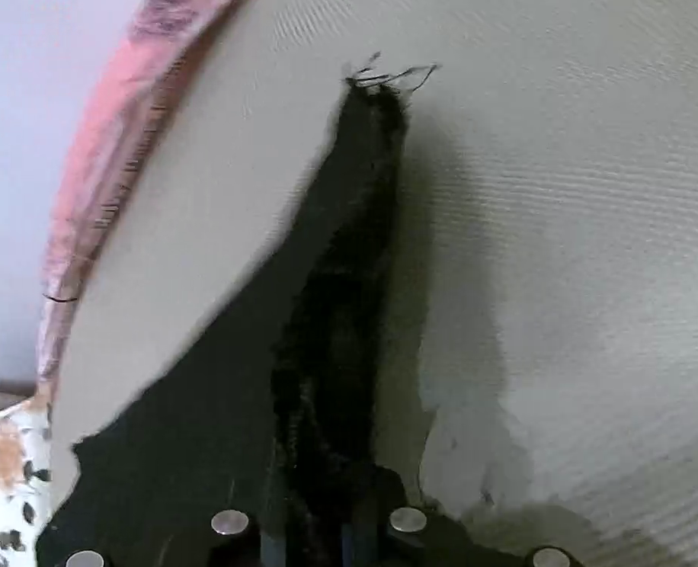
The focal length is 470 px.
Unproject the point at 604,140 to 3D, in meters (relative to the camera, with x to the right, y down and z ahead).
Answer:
(0.065, -0.037, 0.103)

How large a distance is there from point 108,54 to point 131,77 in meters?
0.213

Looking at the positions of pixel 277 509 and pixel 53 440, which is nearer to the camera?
pixel 277 509

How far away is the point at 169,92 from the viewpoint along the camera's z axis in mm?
478

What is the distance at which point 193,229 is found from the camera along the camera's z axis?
317 mm

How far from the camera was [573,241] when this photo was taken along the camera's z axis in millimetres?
107

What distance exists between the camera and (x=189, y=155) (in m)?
0.365

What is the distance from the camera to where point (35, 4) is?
46.1cm

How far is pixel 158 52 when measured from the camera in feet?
1.393

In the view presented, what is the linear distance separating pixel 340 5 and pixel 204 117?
177mm

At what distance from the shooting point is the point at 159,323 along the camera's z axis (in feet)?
1.101

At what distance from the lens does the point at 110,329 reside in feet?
1.512

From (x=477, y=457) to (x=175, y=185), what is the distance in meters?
0.343

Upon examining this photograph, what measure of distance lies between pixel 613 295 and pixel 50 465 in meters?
1.067

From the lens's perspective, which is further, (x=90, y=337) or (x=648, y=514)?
(x=90, y=337)

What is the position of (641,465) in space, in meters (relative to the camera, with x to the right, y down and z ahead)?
(0.065, 0.039, 0.083)

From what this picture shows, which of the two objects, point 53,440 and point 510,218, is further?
point 53,440

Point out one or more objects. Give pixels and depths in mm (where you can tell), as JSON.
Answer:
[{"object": "orange-and-black spotted cloth", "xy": [9, 477], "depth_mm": 793}, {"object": "pants", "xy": [337, 341]}]
